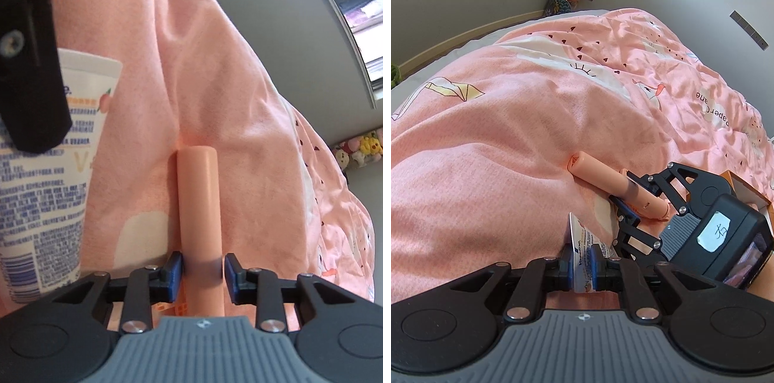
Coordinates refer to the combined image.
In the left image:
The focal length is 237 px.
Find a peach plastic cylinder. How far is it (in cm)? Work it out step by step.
Pixel: (199, 211)
Endpoints: (180, 232), (221, 230)
Size in pixels = √((221 − 180)² + (232 − 230)²) = 41 px
Real size ≈ 2.2 cm
Depth = focal length × real size / size in pixels = 237 × 2.2 / 41 = 12.7 cm
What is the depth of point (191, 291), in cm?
13.1
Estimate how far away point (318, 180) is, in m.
0.453
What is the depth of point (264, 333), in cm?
5.2
